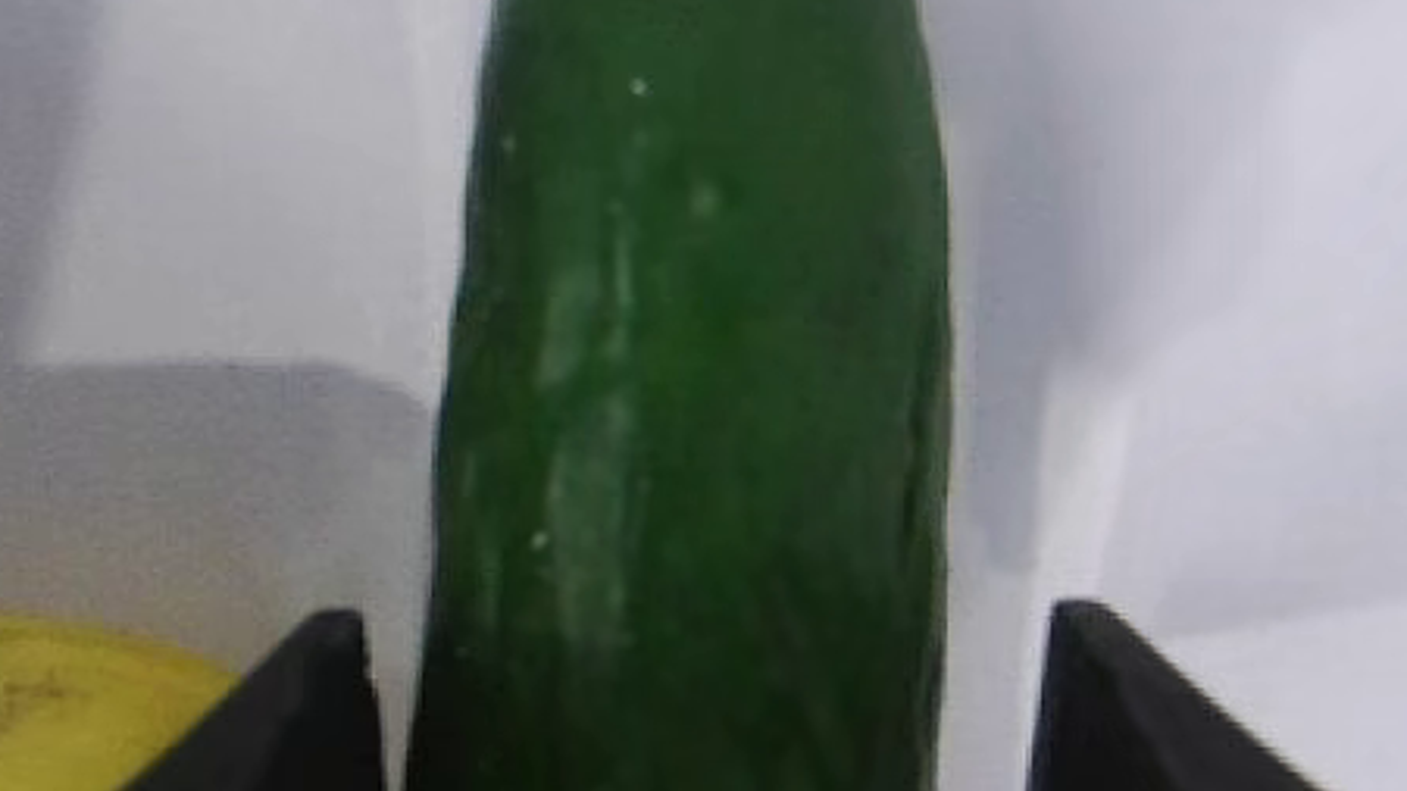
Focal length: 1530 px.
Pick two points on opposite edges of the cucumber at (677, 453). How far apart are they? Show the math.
True size ≈ 3.7 cm
Edge pixels: (439, 436), (944, 474)
Apparent size = √((944 - 439)² + (474 - 436)²) = 506 px
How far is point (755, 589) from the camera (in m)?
0.103
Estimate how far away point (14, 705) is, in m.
0.125
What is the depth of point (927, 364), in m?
0.111
